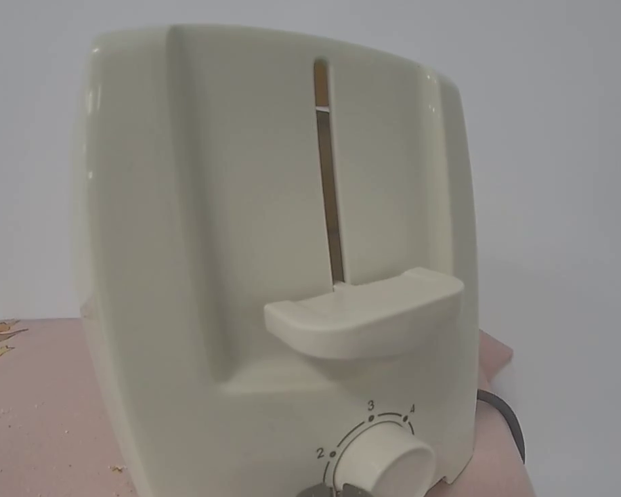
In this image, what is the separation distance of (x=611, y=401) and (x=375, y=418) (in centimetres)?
40.5

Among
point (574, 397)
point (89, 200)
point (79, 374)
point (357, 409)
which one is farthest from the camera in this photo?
point (574, 397)

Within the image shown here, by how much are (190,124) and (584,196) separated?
14.54 inches

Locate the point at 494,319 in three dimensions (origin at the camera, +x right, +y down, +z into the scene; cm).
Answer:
(19.3, 7.1, 33.4)

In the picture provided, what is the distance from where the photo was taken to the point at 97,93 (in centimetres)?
6.3

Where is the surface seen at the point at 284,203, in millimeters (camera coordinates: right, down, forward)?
(-6, -11, 83)

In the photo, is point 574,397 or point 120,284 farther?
point 574,397

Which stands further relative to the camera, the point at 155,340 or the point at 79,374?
the point at 79,374

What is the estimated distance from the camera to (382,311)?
0.07 m

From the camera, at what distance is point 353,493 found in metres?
0.07

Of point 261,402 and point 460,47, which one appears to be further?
point 460,47

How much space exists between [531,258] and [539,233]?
0.087ft

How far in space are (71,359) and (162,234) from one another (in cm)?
33.7

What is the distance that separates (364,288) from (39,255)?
581 mm

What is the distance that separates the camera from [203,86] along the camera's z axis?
0.07 metres

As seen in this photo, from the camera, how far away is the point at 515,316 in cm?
32.6

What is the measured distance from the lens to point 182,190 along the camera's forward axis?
0.07 m

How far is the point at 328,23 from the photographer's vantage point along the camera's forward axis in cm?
34.1

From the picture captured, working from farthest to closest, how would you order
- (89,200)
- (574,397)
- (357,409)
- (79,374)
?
1. (574,397)
2. (79,374)
3. (357,409)
4. (89,200)

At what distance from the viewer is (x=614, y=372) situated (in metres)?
0.29

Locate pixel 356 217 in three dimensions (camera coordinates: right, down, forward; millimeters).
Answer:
(12, -8, 93)

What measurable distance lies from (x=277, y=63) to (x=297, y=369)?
0.243 ft

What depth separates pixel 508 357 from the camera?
0.33 metres
